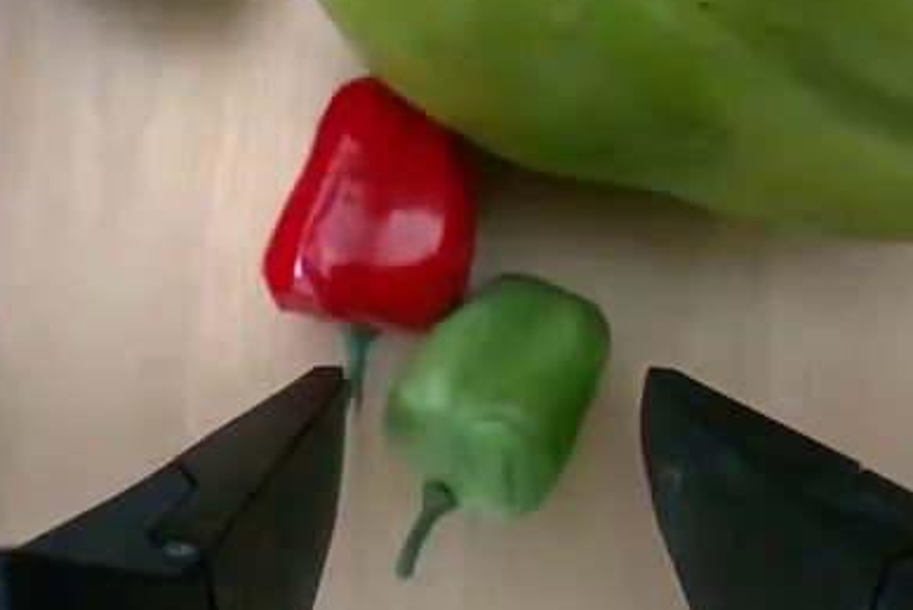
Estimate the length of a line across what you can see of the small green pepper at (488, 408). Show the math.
Actual size ~ 5.2 cm
Opposite edges: (404, 578), (550, 285)
Apparent size = sqrt((550 - 404)**2 + (578 - 285)**2) = 327 px
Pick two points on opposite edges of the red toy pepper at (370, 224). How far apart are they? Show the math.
Actual size ~ 2.9 cm
Opposite edges: (308, 157), (448, 310)
Apparent size = sqrt((448 - 308)**2 + (310 - 157)**2) = 207 px
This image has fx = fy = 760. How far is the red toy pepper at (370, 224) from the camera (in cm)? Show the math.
Depth = focal length * actual size / apparent size = 760 * 2.9 / 207 = 10.6 cm
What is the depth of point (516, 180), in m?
0.128
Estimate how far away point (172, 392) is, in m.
0.123
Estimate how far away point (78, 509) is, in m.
0.120
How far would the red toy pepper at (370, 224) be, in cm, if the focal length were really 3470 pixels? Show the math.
Depth = focal length * actual size / apparent size = 3470 * 2.9 / 207 = 48.6 cm
